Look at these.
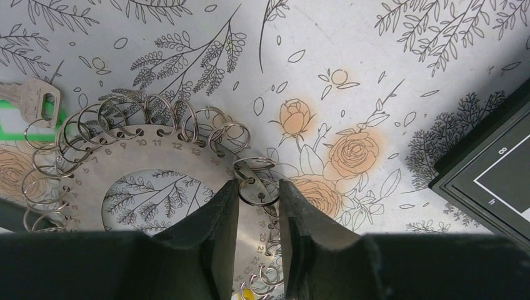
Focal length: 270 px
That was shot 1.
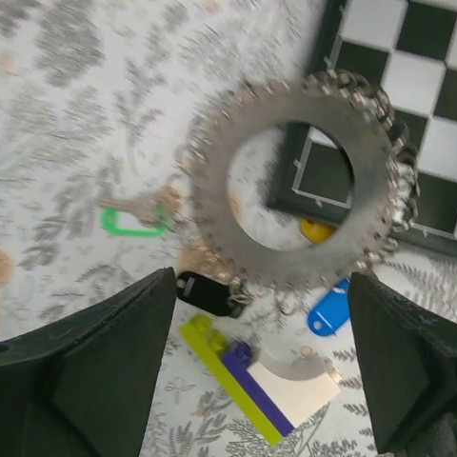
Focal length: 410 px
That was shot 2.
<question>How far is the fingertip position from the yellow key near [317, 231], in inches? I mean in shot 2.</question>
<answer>5.5 inches</answer>
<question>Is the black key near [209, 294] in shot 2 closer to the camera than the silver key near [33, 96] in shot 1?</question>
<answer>nope</answer>
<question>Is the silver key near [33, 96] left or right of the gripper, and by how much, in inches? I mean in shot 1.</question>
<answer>left 4.7 inches</answer>
